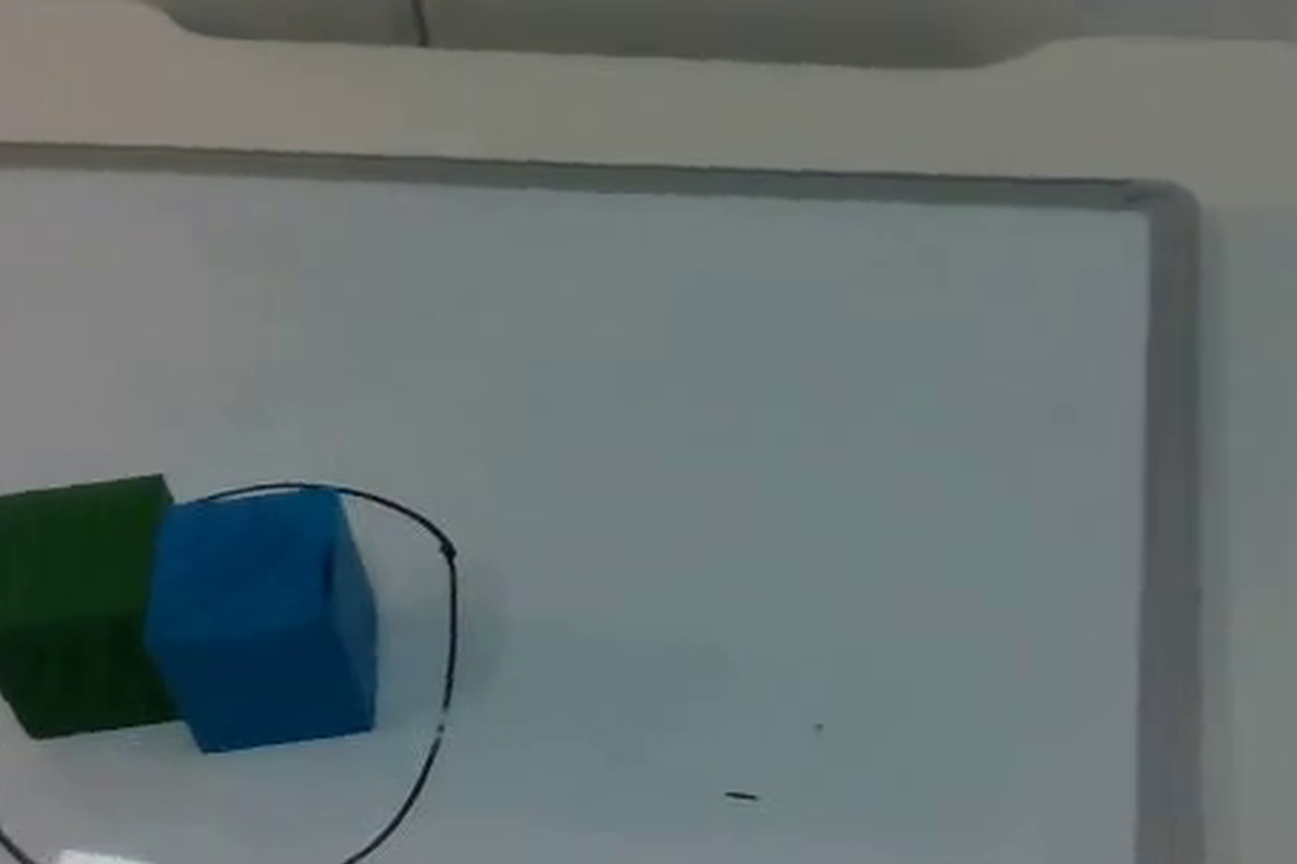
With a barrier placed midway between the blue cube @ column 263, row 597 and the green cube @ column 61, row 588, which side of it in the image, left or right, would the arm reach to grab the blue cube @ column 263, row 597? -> right
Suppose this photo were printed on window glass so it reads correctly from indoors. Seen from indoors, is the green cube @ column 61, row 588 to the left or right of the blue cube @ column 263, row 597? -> left
